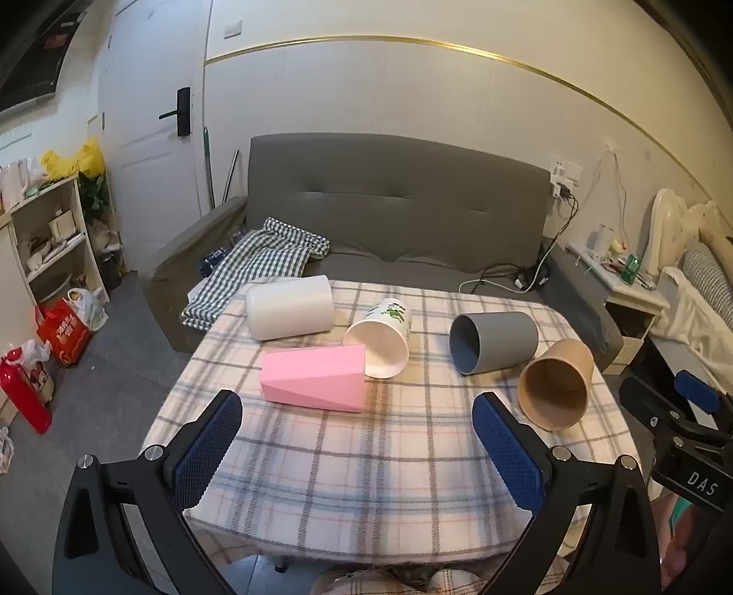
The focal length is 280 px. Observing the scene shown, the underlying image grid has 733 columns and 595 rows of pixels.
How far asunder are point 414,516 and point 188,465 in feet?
0.64

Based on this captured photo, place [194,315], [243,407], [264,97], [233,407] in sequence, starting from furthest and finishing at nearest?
[264,97]
[194,315]
[243,407]
[233,407]

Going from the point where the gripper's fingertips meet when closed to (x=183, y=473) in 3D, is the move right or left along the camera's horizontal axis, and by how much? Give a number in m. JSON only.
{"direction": "left", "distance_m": 0.048}

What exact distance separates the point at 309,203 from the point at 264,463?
0.91 metres

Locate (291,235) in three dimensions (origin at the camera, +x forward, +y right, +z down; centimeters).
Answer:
(96.1, -23.1, -27.9)

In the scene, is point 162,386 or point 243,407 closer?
point 243,407

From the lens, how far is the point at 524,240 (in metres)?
0.88

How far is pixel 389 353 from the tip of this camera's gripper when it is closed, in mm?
170

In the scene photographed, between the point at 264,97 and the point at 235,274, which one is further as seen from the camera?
the point at 264,97

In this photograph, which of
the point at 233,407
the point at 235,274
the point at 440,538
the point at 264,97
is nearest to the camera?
the point at 233,407

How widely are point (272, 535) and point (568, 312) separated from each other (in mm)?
918

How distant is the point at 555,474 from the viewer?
5.3 centimetres

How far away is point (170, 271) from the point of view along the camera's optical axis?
0.68 metres

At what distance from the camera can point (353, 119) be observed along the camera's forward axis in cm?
86.0

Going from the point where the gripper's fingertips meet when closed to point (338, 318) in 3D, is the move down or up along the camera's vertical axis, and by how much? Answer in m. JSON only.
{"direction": "up", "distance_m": 0.028}

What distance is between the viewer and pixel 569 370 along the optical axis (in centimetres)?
27.4

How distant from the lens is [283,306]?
30.9cm

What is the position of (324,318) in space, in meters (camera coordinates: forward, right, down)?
(0.328, -0.038, 0.005)

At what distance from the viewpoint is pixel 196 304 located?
0.68 m

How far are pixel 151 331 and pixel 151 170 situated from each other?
846mm

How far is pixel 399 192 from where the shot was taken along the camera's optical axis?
89.1 cm

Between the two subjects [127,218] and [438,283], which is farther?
[127,218]

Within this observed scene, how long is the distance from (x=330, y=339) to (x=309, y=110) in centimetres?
95.8

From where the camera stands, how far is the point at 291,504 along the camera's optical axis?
18.4 cm

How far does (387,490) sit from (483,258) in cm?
92.7

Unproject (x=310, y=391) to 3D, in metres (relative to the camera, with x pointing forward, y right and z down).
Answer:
(0.236, -0.040, 0.068)

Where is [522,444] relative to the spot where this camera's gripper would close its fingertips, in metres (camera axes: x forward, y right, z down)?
(-0.062, 0.051, 0.005)
